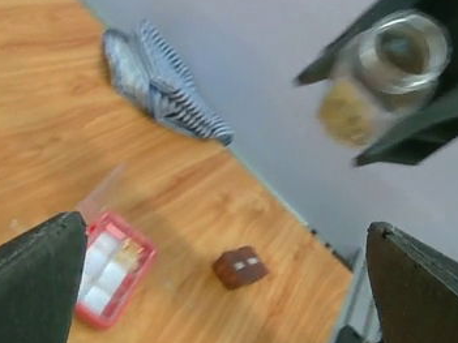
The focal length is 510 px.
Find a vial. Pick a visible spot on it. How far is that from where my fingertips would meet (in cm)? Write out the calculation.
Where the fingertips would meet: pixel (220, 227), depth ≈ 14.9 cm
Vial: pixel (388, 71), depth ≈ 24.6 cm
Ahead = object depth - fingertip depth = 24.6 - 14.9 = 9.7 cm
Right of the fingertips ≈ 8.0 cm
Down from the fingertips ≈ -6.3 cm
Total distance = √(ahead² + right² + down²) = √(9.7² + 8.0² + (-6.3)²) = 14.1 cm
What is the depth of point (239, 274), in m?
0.54
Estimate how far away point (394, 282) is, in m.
0.12
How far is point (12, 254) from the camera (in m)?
0.11
